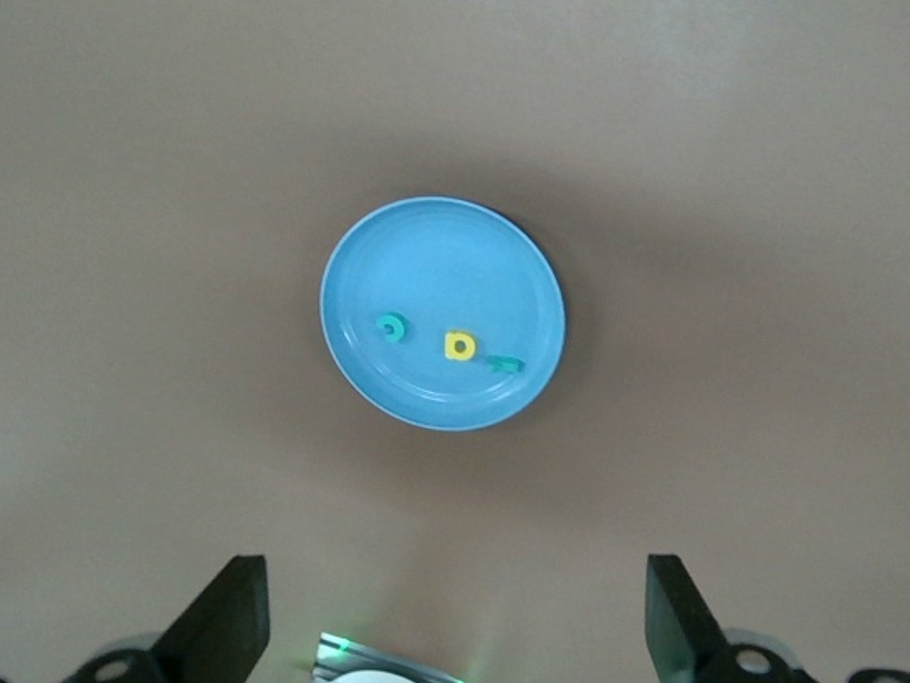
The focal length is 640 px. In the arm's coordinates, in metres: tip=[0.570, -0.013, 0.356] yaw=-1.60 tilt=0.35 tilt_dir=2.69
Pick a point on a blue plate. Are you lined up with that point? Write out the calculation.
Blue plate: at (431, 268)
Going straight down, the gripper lands at: (553, 223)
Offset right in the picture ≈ -0.098 m
Offset up in the picture ≈ -0.037 m
Picture right, in the arm's axes = (cos(yaw), sin(yaw)) = (cos(-1.60), sin(-1.60)) = (-0.029, -1.000)
Picture up, in the arm's axes = (-sin(yaw), cos(yaw)) = (1.000, -0.029)
Move = offset right * picture right + offset up * picture up = -0.098 * (-0.029, -1.000) + (-0.037) * (1.000, -0.029) = (-0.034, 0.099) m
New position = tip + move = (0.570, -0.013) + (-0.034, 0.099) = (0.536, 0.086) m
Length of the move = sqrt((-0.034)^2 + 0.099^2) = 0.105 m
Lined up (within 0.02 m)? 0.105 >= 0.02, so no
